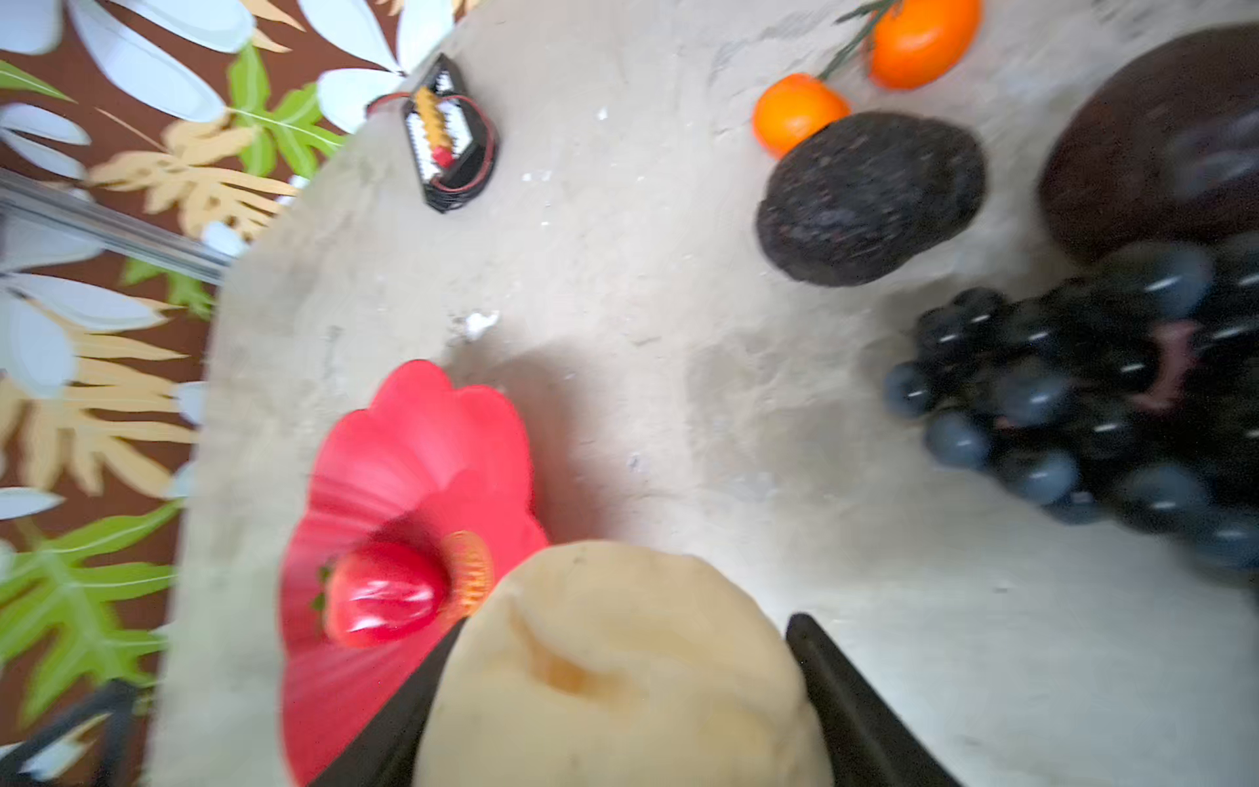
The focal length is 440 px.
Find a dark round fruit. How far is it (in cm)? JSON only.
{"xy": [955, 438], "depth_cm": 13.3}
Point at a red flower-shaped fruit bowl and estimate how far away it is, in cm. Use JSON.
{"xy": [421, 479], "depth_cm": 31.9}
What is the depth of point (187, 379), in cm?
66.1
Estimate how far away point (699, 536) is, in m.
0.214
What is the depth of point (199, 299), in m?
0.701
